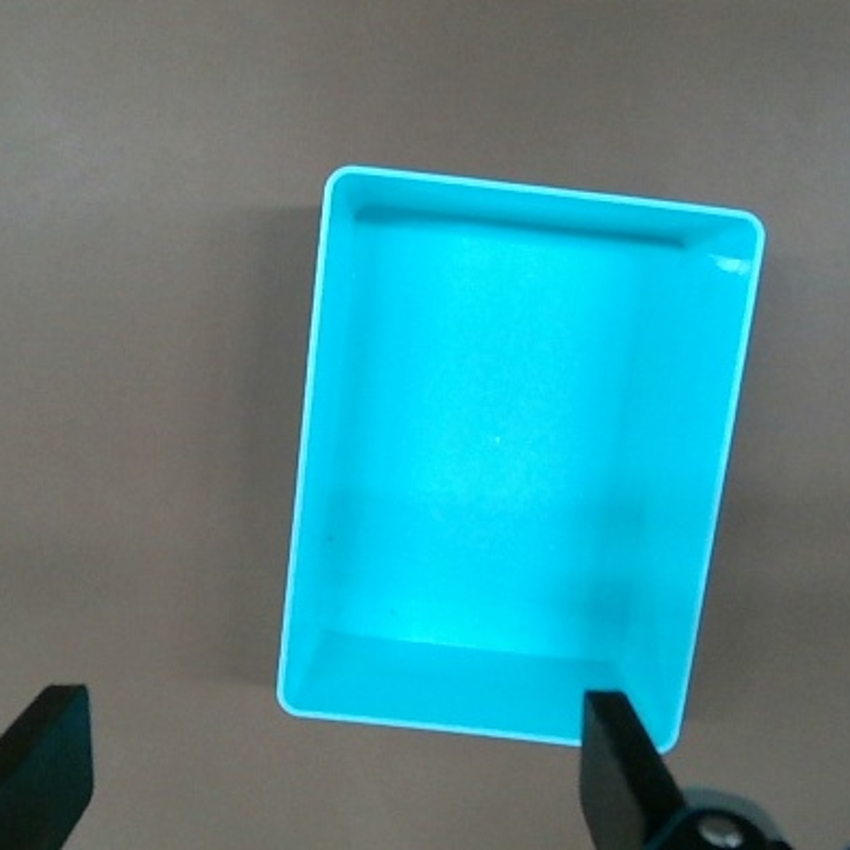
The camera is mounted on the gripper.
(1) How far are the gripper fingertips from the bin at (x=312, y=533)?
Solution: approximately 36.1cm
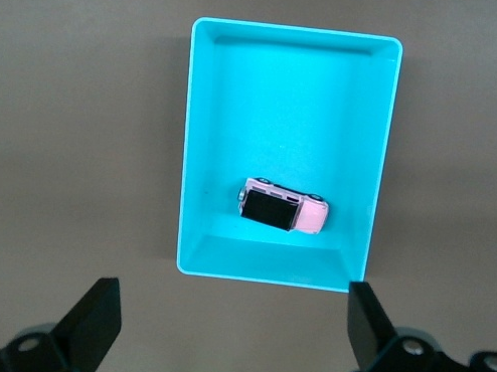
(2) How far are the gripper fingertips from the bin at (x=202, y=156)?
Solution: approximately 38.8cm
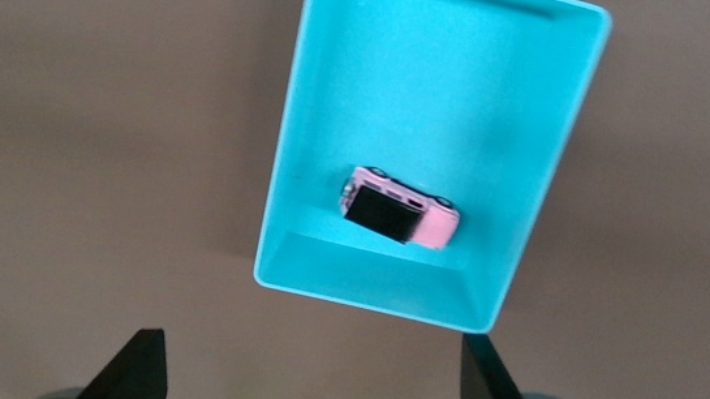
(3) How far are the gripper fingertips from the jeep at (x=400, y=209)?
Solution: approximately 34.4cm
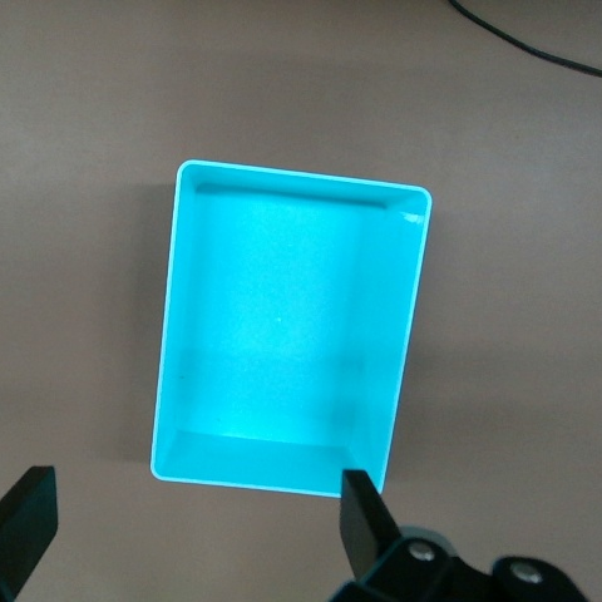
(4) How far are the gripper fingertips from the bin at (x=289, y=326)?
Solution: approximately 41.2cm
